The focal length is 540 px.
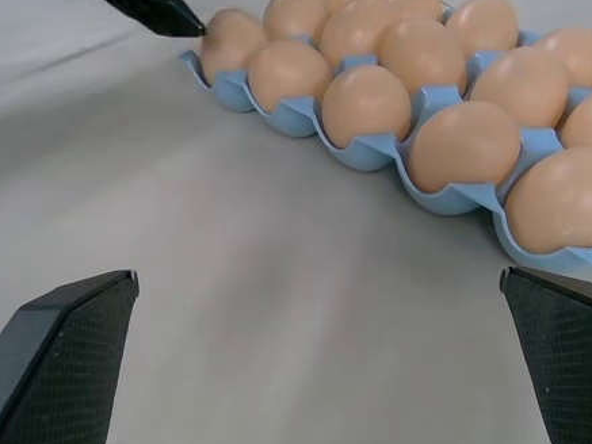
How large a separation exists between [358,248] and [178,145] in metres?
0.121

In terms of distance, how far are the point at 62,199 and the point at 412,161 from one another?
0.543ft

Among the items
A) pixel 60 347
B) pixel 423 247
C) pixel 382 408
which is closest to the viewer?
pixel 60 347

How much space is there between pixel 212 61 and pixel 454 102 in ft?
0.439

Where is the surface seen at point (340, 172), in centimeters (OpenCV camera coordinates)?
(2.2, -2.5, 27.0)

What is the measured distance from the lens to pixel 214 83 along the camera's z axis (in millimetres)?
297

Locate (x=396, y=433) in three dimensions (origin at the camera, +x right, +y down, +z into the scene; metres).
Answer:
(0.031, 0.066, 0.164)

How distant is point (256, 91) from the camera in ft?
0.882

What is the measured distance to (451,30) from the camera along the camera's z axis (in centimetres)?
28.8

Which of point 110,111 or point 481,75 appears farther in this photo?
point 110,111

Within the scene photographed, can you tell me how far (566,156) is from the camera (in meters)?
0.191

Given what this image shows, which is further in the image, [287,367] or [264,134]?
[264,134]

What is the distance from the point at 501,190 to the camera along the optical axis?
207 millimetres

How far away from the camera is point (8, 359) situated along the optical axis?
0.211 feet

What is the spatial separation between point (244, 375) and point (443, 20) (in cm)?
24.4

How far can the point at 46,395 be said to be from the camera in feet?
0.211

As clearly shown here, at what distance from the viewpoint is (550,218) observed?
0.608 ft

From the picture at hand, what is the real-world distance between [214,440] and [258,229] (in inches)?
3.89

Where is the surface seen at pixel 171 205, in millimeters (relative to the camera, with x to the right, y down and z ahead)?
(-59, -8, 252)

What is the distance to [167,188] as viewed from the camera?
26.1 centimetres

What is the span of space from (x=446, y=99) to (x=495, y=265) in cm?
7.7

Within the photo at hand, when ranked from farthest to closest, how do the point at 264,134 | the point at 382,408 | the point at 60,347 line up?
the point at 264,134
the point at 382,408
the point at 60,347

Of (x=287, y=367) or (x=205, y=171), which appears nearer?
(x=287, y=367)
